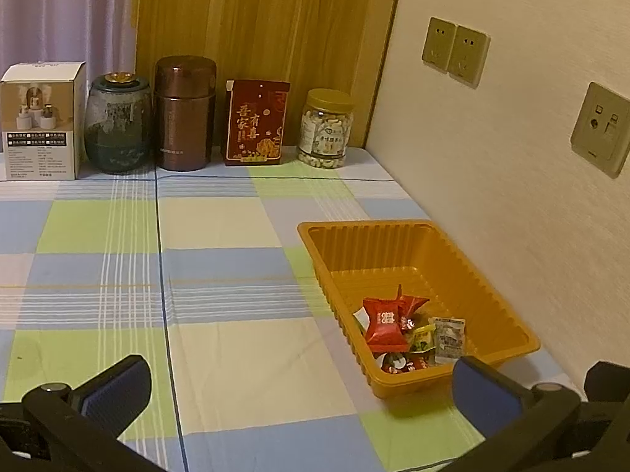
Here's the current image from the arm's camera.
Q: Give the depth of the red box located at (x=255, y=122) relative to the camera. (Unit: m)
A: about 0.82m
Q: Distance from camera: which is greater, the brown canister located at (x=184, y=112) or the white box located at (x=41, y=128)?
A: the brown canister
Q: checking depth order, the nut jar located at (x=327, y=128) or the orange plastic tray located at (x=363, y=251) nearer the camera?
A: the orange plastic tray
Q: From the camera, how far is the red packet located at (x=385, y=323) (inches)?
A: about 19in
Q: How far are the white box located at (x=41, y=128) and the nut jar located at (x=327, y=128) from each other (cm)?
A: about 52cm
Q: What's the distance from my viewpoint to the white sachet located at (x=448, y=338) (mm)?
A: about 512mm
